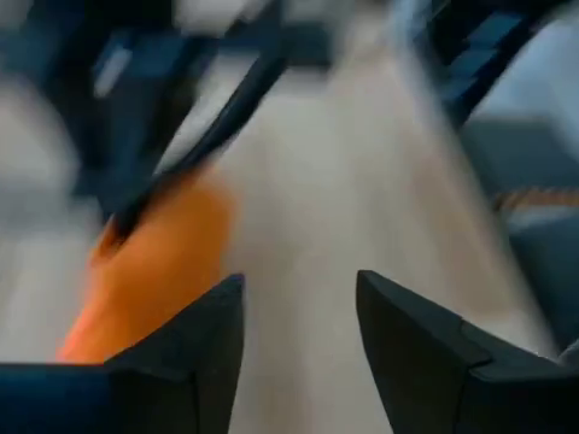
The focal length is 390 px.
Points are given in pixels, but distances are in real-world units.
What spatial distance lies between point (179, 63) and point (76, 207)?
10.6 cm

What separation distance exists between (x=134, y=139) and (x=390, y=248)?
150 millimetres

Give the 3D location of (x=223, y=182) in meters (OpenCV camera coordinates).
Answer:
(-0.039, -0.020, 0.226)

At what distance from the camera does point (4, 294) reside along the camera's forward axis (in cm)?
16.5

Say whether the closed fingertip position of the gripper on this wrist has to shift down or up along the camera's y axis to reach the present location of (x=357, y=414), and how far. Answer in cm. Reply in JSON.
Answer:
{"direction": "down", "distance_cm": 6.8}

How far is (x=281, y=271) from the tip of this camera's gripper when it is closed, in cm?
9.5

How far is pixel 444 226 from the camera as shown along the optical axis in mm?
248

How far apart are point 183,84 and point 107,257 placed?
0.268 ft

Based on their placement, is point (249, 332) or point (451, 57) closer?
point (249, 332)

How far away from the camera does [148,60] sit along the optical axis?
0.442 ft

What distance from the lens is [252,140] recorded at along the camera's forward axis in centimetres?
25.0

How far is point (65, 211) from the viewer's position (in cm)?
19.3

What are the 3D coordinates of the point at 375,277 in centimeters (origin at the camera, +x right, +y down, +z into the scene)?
(2.1, 1.5, 9.9)

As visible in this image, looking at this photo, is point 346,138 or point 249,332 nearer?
point 249,332

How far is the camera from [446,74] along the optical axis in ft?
1.833

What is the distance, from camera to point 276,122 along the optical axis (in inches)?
10.41

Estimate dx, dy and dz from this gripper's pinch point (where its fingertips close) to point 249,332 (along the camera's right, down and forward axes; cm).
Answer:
(-2.1, 3.4, 7.3)

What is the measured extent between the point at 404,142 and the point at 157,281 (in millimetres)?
197

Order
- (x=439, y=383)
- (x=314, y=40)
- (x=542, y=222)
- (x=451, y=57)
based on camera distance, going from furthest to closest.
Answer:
1. (x=451, y=57)
2. (x=542, y=222)
3. (x=314, y=40)
4. (x=439, y=383)

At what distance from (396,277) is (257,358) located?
0.089 metres

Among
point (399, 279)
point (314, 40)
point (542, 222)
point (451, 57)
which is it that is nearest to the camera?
point (314, 40)

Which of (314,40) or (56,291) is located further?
(56,291)

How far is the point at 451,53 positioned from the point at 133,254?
522 mm

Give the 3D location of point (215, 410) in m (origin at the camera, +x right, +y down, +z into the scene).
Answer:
(-0.013, 0.035, 0.069)

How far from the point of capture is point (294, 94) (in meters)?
0.285

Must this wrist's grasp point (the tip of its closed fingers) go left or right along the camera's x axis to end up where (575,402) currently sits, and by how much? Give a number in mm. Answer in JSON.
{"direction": "right", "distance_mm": 27}

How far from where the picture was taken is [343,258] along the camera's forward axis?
218 mm
